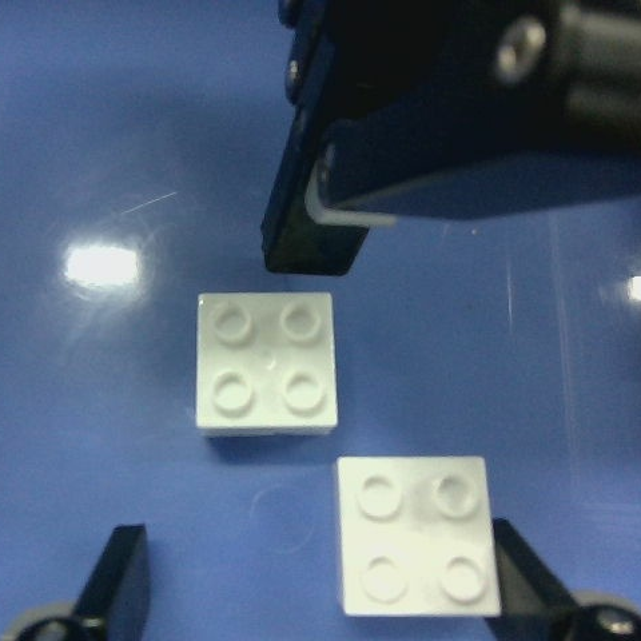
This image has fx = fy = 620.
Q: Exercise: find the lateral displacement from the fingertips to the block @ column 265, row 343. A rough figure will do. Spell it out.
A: Left by one centimetre
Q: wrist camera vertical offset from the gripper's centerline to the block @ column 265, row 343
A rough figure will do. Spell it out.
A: Up by five centimetres
